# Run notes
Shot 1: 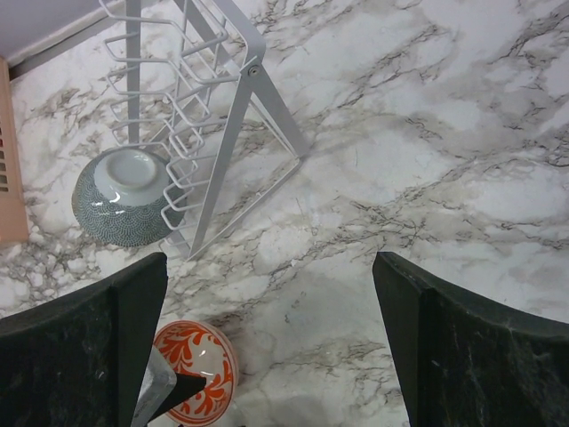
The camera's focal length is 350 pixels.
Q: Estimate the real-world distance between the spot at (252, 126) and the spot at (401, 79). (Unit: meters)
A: 0.176 meters
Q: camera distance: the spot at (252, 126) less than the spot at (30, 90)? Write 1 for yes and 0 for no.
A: 1
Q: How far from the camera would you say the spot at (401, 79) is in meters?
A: 0.365 meters
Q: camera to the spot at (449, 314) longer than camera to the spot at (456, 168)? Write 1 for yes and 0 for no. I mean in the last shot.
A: 0
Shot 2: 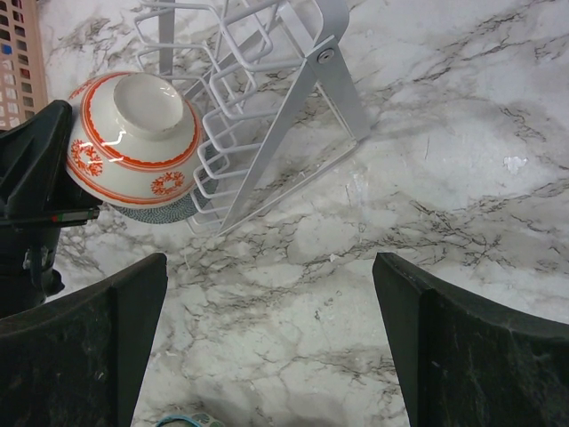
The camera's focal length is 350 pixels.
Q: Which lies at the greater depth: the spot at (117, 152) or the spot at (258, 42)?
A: The spot at (258, 42)
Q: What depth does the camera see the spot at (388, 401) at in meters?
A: 0.343 meters
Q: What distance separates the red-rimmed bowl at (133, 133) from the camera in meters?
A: 0.232 meters
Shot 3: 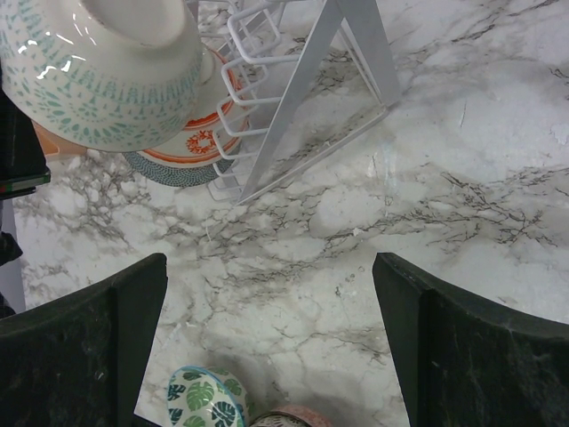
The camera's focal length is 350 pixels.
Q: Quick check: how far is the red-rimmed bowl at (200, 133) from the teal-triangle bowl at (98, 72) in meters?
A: 0.105 meters
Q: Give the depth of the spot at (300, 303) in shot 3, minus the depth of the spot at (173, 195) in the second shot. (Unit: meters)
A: 0.109 meters
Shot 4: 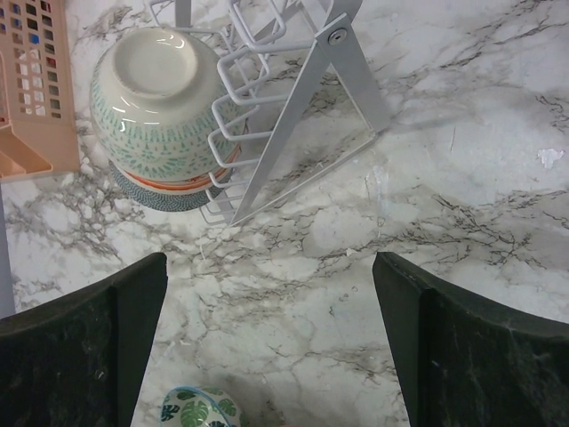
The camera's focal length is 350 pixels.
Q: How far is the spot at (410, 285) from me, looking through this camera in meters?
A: 0.108 meters
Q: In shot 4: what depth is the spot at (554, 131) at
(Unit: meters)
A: 0.256 meters
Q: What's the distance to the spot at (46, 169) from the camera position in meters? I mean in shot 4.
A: 0.542 meters
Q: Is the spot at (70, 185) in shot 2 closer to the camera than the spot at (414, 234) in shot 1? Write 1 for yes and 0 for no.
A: 1
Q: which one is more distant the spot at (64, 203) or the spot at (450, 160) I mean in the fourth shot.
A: The spot at (64, 203)
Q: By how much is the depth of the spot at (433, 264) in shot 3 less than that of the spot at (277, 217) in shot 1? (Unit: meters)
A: 0.103 meters
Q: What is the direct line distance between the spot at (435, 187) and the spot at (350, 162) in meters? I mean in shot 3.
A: 0.080 meters
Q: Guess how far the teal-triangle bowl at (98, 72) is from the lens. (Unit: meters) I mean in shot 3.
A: 0.162 meters
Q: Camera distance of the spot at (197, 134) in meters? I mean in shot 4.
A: 0.232 meters
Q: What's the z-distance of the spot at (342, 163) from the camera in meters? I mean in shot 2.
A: 0.343 meters
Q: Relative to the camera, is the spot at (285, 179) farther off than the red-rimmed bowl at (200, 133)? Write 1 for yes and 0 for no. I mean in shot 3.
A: 1
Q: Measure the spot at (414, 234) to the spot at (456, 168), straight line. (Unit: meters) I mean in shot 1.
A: 0.077 meters
